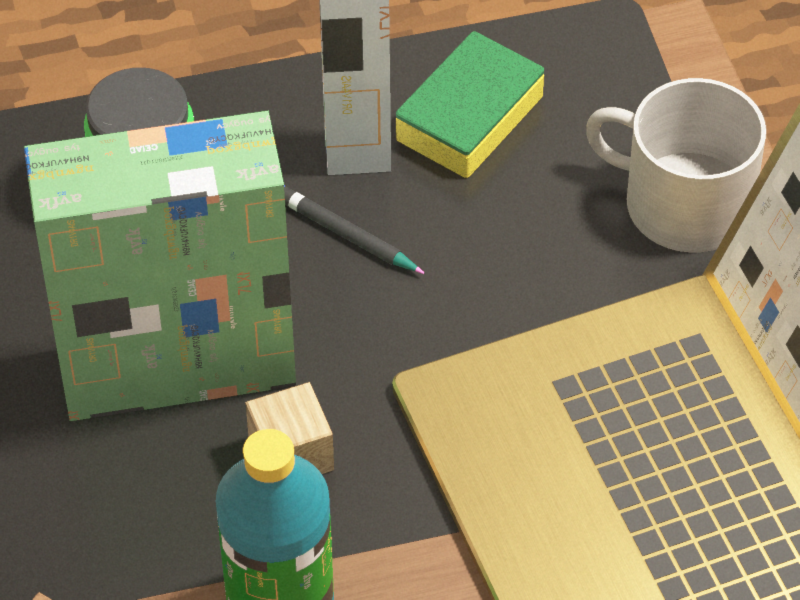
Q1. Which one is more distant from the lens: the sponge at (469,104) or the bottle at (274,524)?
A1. the sponge

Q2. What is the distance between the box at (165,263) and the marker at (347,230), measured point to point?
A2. 0.23 metres

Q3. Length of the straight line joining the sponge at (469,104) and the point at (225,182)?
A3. 0.33 metres

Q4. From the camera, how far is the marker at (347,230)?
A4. 1.96 metres

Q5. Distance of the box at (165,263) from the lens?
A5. 1.76 metres

